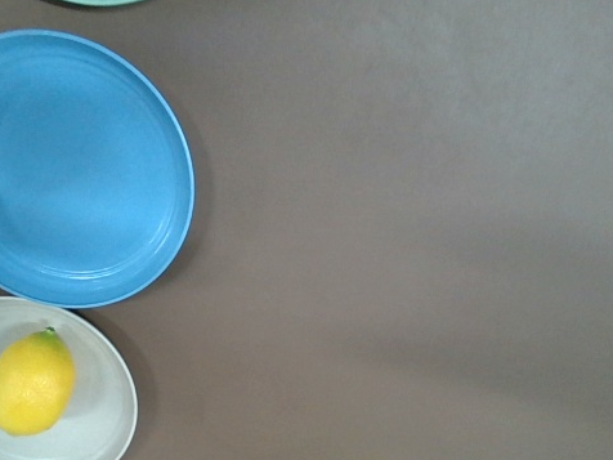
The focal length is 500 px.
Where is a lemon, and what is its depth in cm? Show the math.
Pixel: (32, 374)
Edge pixels: (10, 344), (51, 426)
Apparent size = sqrt((51 - 10)^2 + (426 - 344)^2) = 92 px
Actual size: about 7.4 cm
Depth = focal length * actual size / apparent size = 500 * 7.4 / 92 = 40.2 cm
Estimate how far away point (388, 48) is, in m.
0.34
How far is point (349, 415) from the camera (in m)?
0.45
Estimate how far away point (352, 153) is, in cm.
36.5
